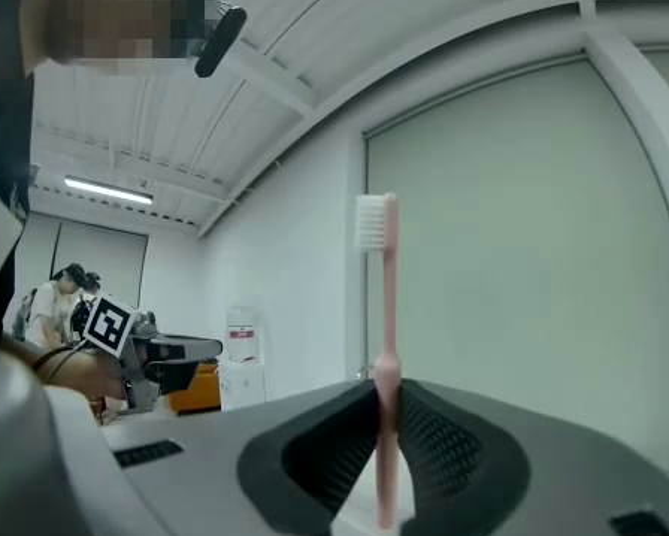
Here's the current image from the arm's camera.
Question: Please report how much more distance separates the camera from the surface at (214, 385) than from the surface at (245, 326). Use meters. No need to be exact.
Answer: 0.6 m

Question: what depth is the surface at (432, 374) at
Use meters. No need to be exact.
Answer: 0.9 m

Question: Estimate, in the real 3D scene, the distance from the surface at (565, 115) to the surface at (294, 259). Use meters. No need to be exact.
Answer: 1.8 m

